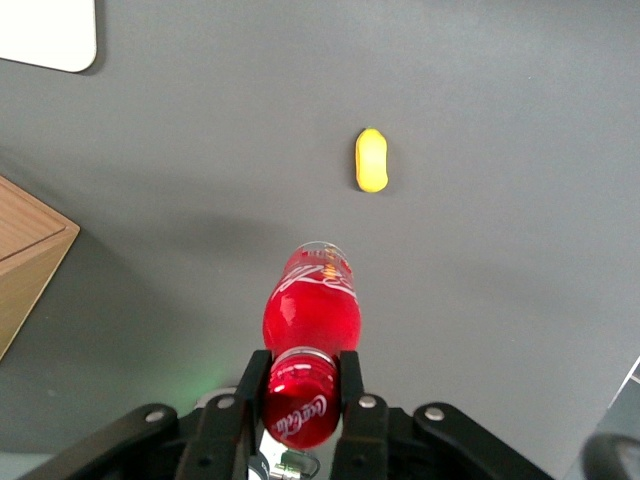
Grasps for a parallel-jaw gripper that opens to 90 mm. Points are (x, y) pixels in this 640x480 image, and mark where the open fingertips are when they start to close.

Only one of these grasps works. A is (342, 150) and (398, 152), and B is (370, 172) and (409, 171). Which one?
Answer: A

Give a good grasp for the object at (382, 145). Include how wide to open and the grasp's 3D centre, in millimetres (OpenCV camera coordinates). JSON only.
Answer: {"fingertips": [[349, 160], [389, 159]], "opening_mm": 55, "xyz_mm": [62, -111, 533]}

